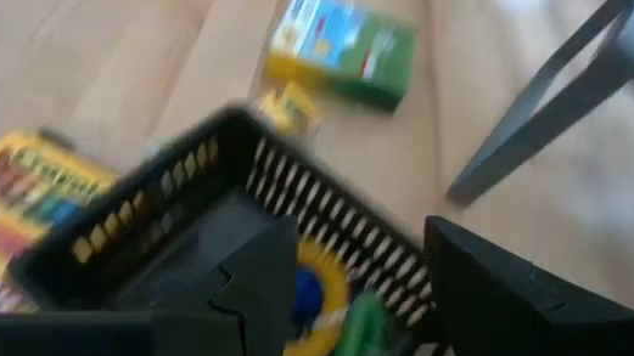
The basket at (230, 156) right of the gripper?
A) No
B) Yes
A

Along the gripper's pointing direction, would the basket lie beyond a 200 mm advance?
A) Yes
B) No
B

